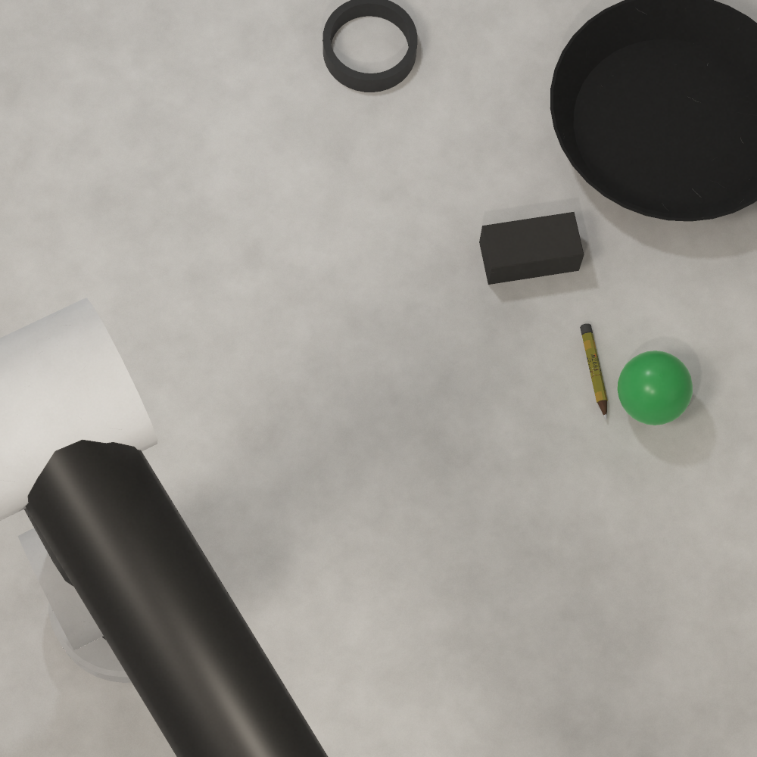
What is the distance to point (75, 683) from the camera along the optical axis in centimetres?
164.2

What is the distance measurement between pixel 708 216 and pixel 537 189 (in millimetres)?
164

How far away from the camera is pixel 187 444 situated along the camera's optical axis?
1716mm

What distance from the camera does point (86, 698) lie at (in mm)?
1638

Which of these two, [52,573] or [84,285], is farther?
[84,285]

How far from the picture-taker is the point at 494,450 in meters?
1.72

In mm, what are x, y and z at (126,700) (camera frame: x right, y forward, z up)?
(-216, 1638, -276)

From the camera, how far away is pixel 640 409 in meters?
1.69

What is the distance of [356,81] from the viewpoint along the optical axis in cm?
182.2

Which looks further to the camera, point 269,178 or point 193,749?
point 269,178

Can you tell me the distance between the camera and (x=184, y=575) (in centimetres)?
115.0

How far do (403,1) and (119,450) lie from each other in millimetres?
844

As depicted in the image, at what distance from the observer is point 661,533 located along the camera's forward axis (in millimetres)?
1699

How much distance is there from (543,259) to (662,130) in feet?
0.65

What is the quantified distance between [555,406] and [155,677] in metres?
0.68

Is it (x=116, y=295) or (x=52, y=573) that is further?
(x=116, y=295)

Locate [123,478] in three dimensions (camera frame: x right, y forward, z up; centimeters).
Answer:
(-15.4, 115.4, -6.1)

